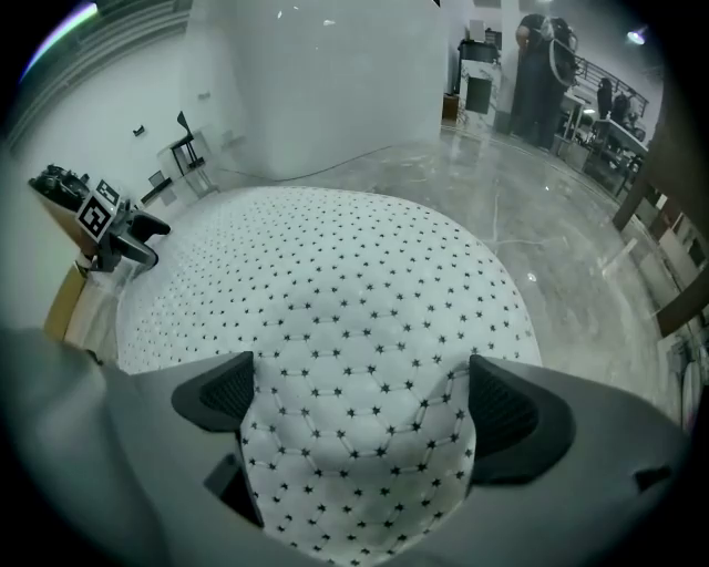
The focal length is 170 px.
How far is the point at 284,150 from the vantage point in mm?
252

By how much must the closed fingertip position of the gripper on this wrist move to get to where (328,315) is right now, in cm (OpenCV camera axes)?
(-1.2, -2.8, 0.7)

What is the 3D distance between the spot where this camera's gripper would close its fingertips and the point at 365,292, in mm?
47

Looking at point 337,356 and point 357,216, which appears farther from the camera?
point 357,216

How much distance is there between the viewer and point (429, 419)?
0.219 ft

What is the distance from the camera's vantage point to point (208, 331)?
11.2cm

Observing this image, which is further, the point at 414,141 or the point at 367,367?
the point at 414,141

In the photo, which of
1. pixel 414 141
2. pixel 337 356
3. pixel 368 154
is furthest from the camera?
pixel 414 141

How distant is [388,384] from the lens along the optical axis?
0.08 meters

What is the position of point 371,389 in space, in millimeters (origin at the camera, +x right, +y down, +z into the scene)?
(8, 60, 82)

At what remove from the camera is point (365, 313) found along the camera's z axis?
0.364ft

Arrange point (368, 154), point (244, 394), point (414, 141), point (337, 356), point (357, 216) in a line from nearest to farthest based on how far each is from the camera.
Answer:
1. point (244, 394)
2. point (337, 356)
3. point (357, 216)
4. point (368, 154)
5. point (414, 141)

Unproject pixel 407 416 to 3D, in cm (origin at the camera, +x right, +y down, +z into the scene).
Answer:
(2.6, 7.1, 6.9)

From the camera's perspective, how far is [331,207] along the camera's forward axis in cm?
19.8

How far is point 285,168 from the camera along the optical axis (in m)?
0.28

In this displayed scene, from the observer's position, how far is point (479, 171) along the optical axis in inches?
10.53

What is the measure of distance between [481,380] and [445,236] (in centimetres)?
12.7

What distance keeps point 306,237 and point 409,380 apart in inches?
6.06

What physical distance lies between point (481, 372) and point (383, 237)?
5.07 inches

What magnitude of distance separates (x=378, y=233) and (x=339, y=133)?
0.934 ft

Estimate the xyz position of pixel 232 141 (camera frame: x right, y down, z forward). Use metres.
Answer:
(-0.320, -0.355, 0.298)

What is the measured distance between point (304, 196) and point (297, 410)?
0.821 feet

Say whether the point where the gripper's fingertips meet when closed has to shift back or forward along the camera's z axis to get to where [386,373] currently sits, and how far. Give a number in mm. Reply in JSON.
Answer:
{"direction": "back", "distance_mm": 21}

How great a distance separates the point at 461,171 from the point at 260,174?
1.419ft

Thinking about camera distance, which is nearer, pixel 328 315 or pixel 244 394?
pixel 244 394

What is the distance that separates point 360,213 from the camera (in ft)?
0.60

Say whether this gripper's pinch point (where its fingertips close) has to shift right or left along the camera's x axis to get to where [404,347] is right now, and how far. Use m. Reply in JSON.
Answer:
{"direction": "right", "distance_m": 0.036}
